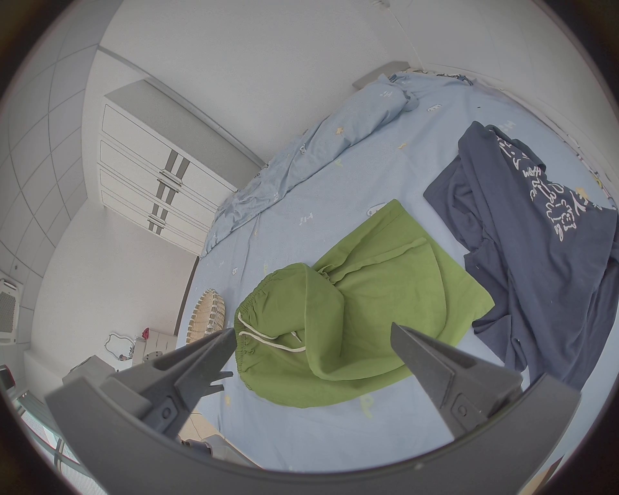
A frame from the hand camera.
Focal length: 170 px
| distance from camera to the spot at (314,394) (cm) | 21.5 |
| distance camera to the spot at (222,110) (cm) | 114.9 |
| camera depth of the spot at (261,198) (cm) | 76.0 |
| the spot at (222,110) to the spot at (261,198) dist (cm) | 123.6 |
| Euclidean distance the spot at (314,394) to the spot at (348,132) (cm) | 71.1 |
| extra depth of the spot at (304,99) over the spot at (368,381) (cm) | 92.9 |
| depth reading for the spot at (364,131) (cm) | 48.4 |
